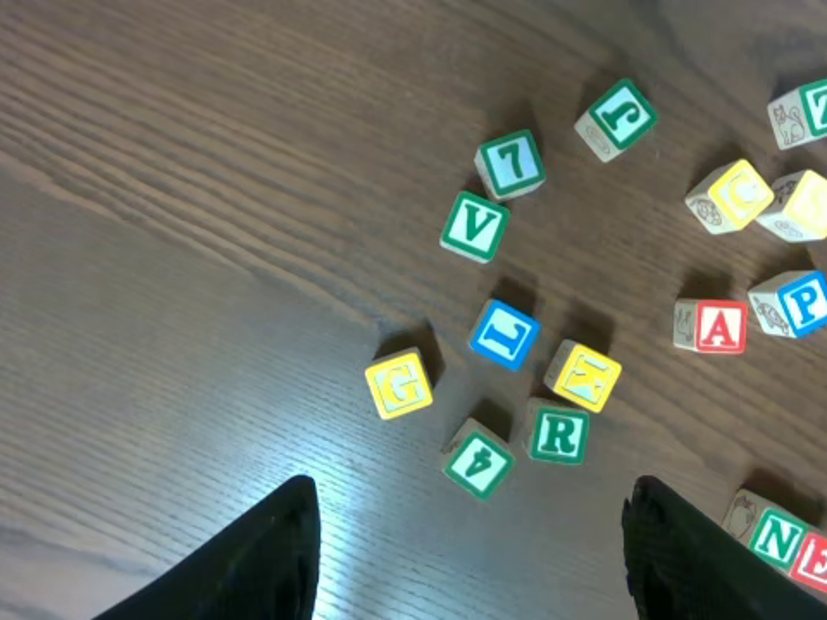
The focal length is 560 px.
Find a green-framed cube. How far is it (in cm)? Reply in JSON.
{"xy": [476, 224], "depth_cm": 30.4}
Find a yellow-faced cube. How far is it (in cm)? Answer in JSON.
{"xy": [397, 378], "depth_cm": 30.4}
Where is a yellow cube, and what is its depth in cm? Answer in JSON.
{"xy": [802, 214], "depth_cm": 31.5}
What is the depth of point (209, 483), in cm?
33.0
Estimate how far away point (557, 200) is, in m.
0.34
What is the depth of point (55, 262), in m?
0.32
